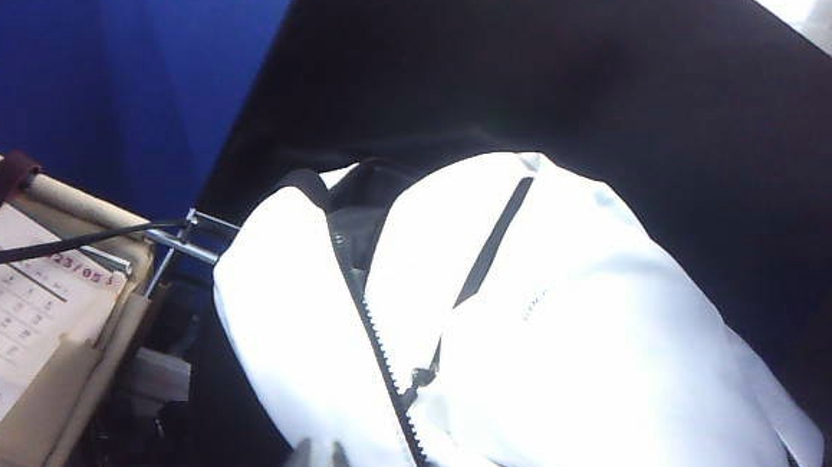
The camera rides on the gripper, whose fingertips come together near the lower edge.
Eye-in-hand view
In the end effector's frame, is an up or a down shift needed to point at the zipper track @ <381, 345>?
down

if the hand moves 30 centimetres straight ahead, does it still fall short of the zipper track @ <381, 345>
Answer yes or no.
no

